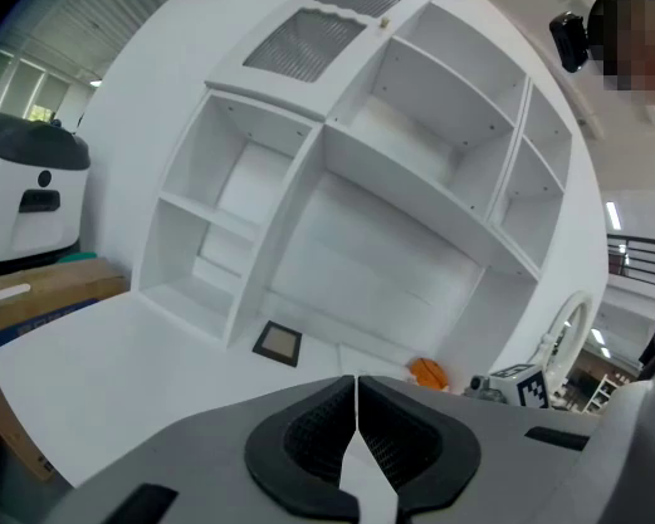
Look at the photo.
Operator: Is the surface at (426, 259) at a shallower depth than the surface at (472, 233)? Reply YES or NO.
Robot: NO
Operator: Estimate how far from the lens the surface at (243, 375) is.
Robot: 33.2 cm
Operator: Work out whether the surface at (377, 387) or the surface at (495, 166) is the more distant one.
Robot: The surface at (495, 166)
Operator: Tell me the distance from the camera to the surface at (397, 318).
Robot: 61.6 cm
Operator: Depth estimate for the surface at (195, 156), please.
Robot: 39.2 cm
